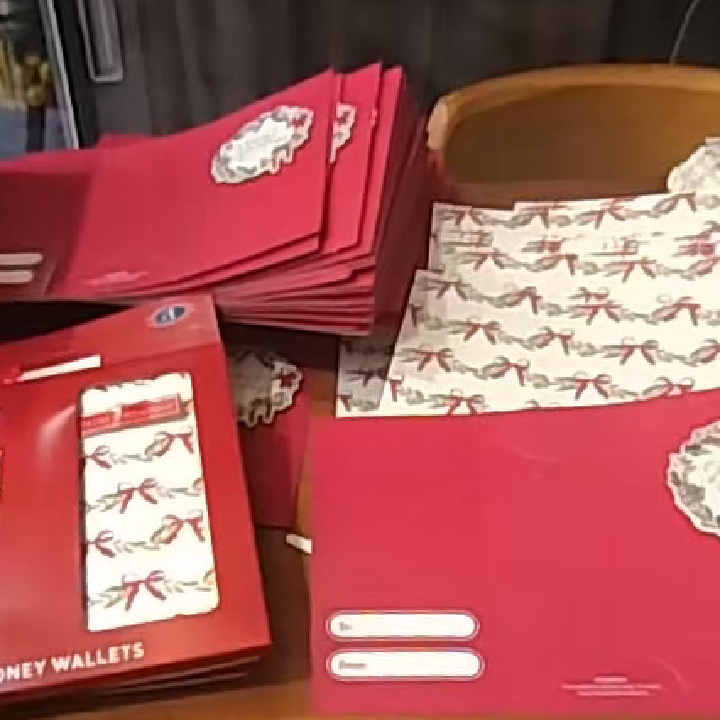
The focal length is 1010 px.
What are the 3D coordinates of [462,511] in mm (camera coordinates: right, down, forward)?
(50, 74, 492)

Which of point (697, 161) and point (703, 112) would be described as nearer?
point (697, 161)

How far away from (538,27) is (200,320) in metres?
0.914

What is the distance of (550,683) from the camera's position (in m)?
0.432

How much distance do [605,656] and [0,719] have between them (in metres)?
0.264

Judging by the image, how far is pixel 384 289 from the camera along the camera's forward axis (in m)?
0.558

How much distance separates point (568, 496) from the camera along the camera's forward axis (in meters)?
0.494

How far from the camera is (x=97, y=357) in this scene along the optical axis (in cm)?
55.1

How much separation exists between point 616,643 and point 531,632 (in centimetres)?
3.7

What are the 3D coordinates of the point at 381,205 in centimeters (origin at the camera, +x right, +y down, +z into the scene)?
(1.1, -8.3, 55.7)

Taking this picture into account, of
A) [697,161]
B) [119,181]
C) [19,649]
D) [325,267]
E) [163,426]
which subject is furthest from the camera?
[697,161]

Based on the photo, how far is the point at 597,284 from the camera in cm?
58.9

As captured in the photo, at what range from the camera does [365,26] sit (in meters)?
1.302

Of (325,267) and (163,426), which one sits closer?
(163,426)

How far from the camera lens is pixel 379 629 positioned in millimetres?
451

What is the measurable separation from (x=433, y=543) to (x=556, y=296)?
0.179 metres

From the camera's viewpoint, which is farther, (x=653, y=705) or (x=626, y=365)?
(x=626, y=365)

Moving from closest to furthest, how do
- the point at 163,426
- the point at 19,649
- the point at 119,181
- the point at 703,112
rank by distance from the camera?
1. the point at 19,649
2. the point at 163,426
3. the point at 119,181
4. the point at 703,112

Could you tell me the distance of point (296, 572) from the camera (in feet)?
1.552

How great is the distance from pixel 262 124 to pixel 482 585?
32.8 cm

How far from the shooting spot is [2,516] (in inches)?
17.89

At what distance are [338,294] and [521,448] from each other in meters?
0.125

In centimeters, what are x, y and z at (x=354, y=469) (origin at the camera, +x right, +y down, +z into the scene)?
(-0.3, 5.6, 50.8)
